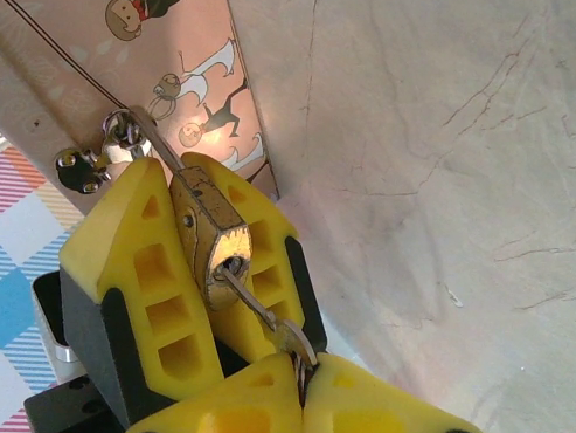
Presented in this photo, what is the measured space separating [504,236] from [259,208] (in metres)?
0.070

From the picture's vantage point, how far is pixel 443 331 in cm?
21.2

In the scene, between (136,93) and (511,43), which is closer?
(511,43)

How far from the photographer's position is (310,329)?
0.455 feet

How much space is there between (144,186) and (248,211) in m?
0.031

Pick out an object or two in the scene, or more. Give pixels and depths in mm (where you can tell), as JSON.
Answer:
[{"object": "table", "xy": [486, 103], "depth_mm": 100}, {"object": "padlock", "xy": [215, 233], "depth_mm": 107}, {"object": "tin", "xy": [147, 32], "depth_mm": 149}, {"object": "hasp", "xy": [118, 139], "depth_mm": 151}, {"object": "key", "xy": [286, 332]}]

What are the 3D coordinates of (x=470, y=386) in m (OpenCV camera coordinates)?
(0.092, 0.086, 0.231)

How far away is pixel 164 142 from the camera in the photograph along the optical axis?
134 millimetres

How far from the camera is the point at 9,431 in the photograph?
661 mm

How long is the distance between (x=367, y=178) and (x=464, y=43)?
0.078 m

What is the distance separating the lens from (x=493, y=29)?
86mm

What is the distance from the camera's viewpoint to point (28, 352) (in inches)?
27.05

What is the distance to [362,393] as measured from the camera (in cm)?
7.5

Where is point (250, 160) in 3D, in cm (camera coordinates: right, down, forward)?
(-1.8, -2.7, 22.6)

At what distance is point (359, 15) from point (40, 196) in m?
0.757

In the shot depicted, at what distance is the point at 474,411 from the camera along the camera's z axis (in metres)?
0.254

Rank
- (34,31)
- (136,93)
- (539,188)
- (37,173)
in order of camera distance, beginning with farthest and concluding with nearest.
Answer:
(37,173) → (136,93) → (34,31) → (539,188)

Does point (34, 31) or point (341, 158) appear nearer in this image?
point (34, 31)
